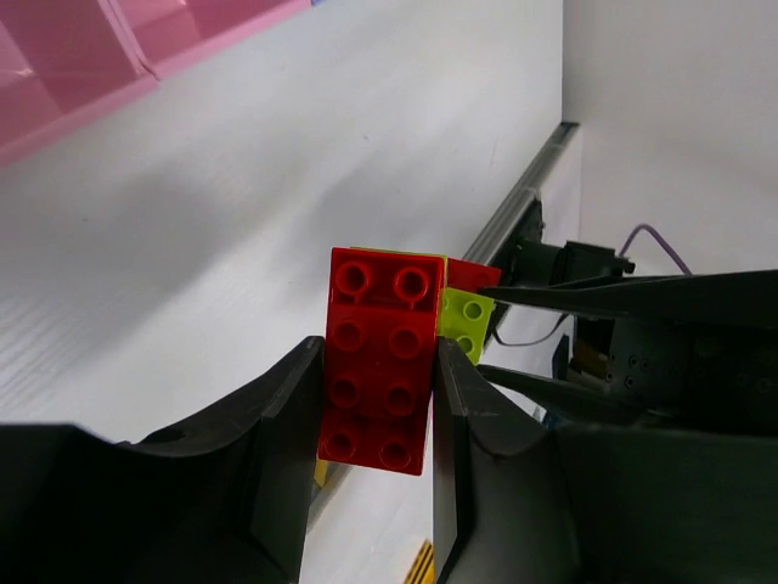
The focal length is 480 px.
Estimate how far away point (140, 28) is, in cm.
19.8
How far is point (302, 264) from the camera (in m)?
0.322
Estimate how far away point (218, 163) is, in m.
0.251
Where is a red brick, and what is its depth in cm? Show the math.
Position in the image: (381, 365)
Edge pixels: (371, 467), (389, 253)
Span in the image = √((389 - 371)² + (467 - 253)²) = 215 px
Actual span ≈ 6.2 cm
Depth = focal length · actual span / span in the image = 480 · 6.2 / 215 = 13.8 cm
